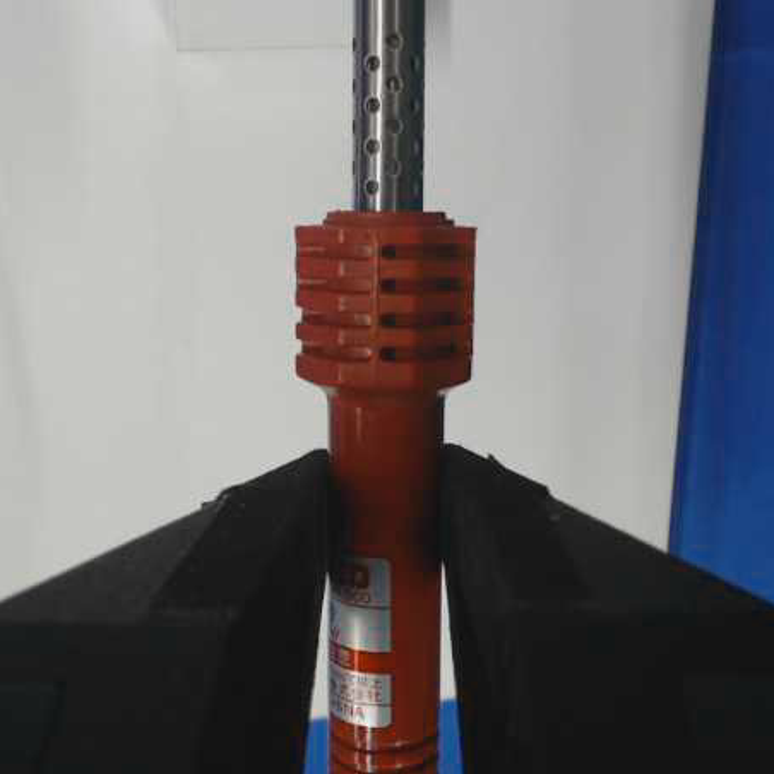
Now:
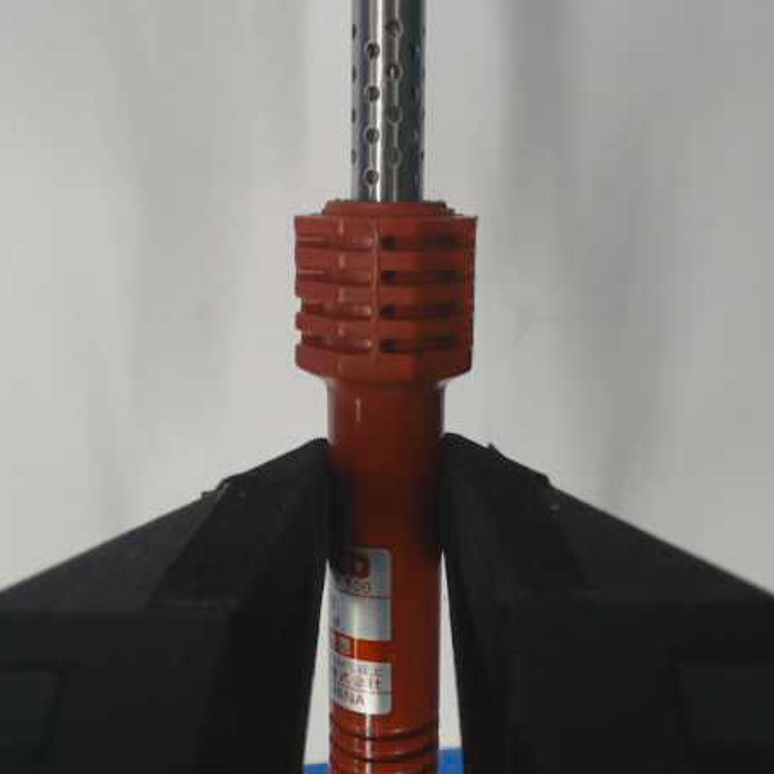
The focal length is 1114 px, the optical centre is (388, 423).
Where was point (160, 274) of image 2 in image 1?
[157, 277]
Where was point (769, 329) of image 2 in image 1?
[622, 294]
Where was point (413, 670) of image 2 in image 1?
moved
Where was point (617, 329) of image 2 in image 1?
[504, 300]
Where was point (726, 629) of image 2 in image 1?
on the gripper
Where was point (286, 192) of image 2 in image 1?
[245, 210]
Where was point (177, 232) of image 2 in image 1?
[167, 244]
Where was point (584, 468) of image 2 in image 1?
[494, 414]
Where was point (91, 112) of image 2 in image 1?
[101, 160]
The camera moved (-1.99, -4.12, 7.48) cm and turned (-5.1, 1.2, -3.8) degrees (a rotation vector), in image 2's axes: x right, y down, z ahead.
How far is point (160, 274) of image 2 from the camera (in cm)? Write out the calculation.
Match in image 1: (157, 277)
Lens distortion: small
Without the rotation = (157, 277) rotated by (5.1, -1.2, 3.8) degrees = (142, 158)
Parallax in y = 158 − 274 = -116 px
Pixels from centre = 158 − 423 = -265 px
Depth = (focal length × move down − pixels from centre × move ahead) ÷ parallax = (1114 × (-4.12) − (-265) × 7.48) ÷ (-116) = (-4589.68 − (-1982.2)) ÷ (-116) = -2607.48 ÷ (-116) = 22.5 cm
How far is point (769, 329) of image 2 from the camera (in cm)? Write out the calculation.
Match in image 1: (622, 294)
Lens distortion: small
Without the rotation = (622, 294) rotated by (5.1, -1.2, 3.8) degrees = (612, 208)
Parallax in x = 612 − 769 = -157 px
Pixels from centre = 612 − 388 = 224 px
Depth = (focal length × move right − pixels from centre × move ahead) ÷ parallax = (1114 × (-1.99) − 224 × 7.48) ÷ (-157) = (-2216.86 − 1675.52) ÷ (-157) = -3892.38 ÷ (-157) = 24.8 cm
